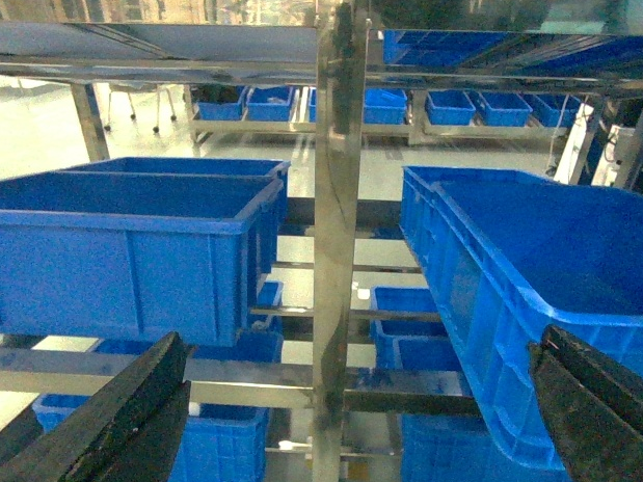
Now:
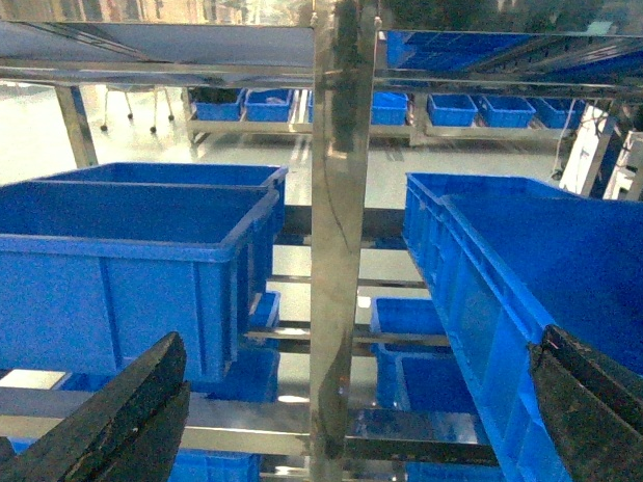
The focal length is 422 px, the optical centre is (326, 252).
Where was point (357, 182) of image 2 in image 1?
[353, 156]
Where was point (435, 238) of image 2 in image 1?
[428, 223]
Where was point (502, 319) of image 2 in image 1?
[482, 283]
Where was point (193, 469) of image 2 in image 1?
[204, 437]
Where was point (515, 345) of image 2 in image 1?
[493, 304]
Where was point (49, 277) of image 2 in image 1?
[80, 250]
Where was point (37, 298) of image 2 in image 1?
[69, 269]
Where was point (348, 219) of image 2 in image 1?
[346, 189]
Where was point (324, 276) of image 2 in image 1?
[325, 240]
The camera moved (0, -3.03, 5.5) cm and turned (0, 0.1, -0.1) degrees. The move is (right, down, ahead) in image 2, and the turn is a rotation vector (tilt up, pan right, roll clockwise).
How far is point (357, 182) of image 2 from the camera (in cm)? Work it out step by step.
Same point in image 1: (353, 156)
Lens distortion: small
Corrected for the turn = (353, 156) rotated by (0, -0.1, 0.1) degrees = (352, 156)
Parallax in y = 156 - 182 = -26 px
Pixels from centre = 156 - 252 = -96 px
Depth = (focal length * move down - pixels from centre * move ahead) / parallax = (422 * (-3.03) - (-96) * 5.5) / (-26) = (-1278.66 - (-528)) / (-26) = -750.66 / (-26) = 28.9 cm
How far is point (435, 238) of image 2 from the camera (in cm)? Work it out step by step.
Same point in image 1: (428, 223)
Lens distortion: small
Corrected for the turn = (428, 223) rotated by (0, -0.1, 0.1) degrees = (427, 223)
Parallax in y = 223 - 238 = -15 px
Pixels from centre = 223 - 252 = -29 px
Depth = (focal length * move down - pixels from centre * move ahead) / parallax = (422 * (-3.03) - (-29) * 5.5) / (-15) = (-1278.66 - (-159.5)) / (-15) = -1119.16 / (-15) = 74.6 cm
